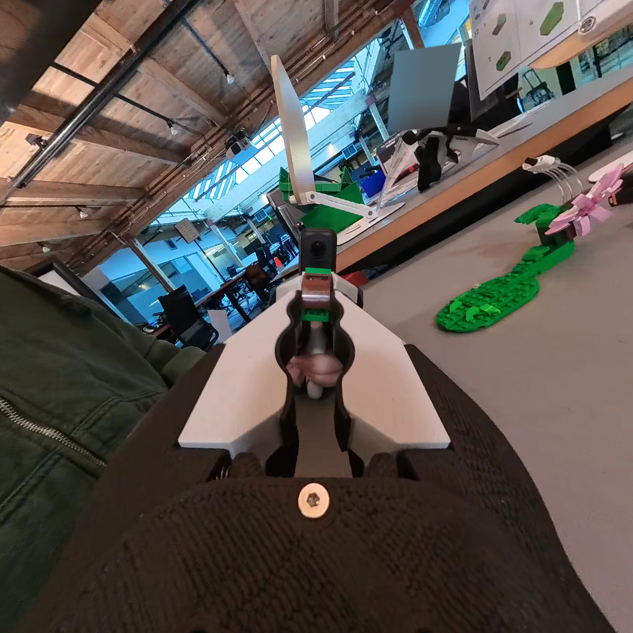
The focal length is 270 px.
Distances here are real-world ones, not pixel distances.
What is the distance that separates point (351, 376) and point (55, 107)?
192.30 inches

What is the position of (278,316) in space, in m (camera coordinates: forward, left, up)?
(0.111, 0.016, 0.000)

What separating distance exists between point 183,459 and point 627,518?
0.547 feet

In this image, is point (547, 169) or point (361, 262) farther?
point (361, 262)

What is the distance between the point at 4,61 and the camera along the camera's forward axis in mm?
1615

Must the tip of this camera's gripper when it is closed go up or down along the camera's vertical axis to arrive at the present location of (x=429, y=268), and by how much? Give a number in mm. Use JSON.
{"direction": "up", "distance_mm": 61}

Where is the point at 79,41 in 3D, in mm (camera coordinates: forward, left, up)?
(2601, 2320, 2698)

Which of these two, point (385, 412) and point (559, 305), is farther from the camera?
point (559, 305)

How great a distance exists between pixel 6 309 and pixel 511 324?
47.4 centimetres

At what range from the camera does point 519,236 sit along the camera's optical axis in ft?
1.11

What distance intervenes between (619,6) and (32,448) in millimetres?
621

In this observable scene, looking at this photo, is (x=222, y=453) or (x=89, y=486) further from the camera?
(x=89, y=486)

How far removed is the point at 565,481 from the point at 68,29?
109.96 inches

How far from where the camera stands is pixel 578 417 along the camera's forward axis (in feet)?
0.47

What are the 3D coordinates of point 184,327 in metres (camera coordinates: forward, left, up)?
(2.568, 1.274, -0.107)

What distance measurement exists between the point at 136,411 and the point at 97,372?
0.213ft

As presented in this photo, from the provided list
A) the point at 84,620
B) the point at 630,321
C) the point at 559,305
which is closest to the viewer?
the point at 84,620

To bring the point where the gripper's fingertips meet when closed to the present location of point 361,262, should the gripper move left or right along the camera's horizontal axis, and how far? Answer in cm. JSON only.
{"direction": "right", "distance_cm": 8.9}

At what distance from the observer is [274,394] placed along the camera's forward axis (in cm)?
7.7

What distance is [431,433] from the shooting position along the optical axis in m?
0.07

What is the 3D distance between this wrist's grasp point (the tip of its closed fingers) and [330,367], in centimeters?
11.8

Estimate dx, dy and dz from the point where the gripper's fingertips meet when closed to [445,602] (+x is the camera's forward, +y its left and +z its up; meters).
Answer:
(-0.114, -0.019, -0.055)

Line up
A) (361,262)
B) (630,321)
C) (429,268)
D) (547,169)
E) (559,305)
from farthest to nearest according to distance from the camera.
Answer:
(361,262) > (429,268) > (547,169) > (559,305) > (630,321)

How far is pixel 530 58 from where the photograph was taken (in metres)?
0.33

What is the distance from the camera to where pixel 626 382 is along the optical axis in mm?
143

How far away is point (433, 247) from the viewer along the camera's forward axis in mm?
482

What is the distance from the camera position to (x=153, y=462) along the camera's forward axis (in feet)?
0.20
